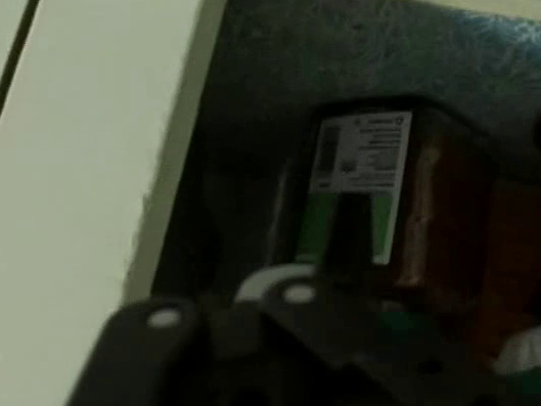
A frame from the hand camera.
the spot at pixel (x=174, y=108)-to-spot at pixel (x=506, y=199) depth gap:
210 millimetres
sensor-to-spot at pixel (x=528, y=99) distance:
310 millimetres
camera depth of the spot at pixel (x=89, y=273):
204 millimetres
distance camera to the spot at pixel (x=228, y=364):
116 millimetres
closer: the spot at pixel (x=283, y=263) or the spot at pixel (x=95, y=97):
The spot at pixel (x=95, y=97)
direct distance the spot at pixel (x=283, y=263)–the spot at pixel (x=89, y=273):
159 millimetres
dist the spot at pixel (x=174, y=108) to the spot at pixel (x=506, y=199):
267 millimetres
